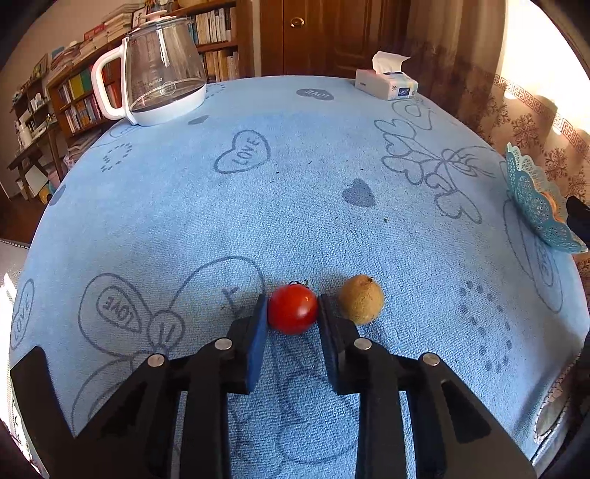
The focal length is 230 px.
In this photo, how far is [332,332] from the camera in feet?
0.287

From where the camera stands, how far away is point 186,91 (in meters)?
0.278

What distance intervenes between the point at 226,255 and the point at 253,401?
94 mm

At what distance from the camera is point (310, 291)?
0.116 metres

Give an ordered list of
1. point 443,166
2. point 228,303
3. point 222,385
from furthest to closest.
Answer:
point 443,166 → point 228,303 → point 222,385

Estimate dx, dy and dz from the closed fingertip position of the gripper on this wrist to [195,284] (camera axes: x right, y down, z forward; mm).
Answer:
(-63, -8, 4)

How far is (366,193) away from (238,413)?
189mm

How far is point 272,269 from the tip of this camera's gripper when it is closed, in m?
0.026

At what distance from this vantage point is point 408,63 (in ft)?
2.485

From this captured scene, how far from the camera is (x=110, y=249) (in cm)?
14.5

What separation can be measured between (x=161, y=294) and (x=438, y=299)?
188mm

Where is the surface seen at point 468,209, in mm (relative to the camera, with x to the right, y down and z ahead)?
(187, -36, 187)

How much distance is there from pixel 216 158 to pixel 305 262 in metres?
0.149

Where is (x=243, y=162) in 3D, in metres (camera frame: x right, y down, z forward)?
(-0.049, -0.080, 0.212)

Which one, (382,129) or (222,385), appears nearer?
(222,385)

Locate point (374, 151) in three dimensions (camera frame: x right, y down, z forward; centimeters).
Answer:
(9.3, -10.6, 23.4)

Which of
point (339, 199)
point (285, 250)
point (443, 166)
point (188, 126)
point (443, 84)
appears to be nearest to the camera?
point (285, 250)

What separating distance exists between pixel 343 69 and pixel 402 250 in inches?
53.55

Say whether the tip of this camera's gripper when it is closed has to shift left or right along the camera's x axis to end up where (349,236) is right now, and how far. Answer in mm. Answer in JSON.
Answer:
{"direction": "right", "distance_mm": 41}

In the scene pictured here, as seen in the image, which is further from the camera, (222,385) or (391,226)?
(391,226)

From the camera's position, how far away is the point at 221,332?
117mm

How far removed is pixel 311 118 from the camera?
27.9cm

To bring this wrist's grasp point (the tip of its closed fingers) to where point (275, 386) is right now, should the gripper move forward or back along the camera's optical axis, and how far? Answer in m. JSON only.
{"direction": "back", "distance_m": 0.031}

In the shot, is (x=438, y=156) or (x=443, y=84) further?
(x=443, y=84)

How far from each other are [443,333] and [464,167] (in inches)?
9.78

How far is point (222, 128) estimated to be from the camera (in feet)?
0.835

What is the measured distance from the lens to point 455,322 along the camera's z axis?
0.392ft
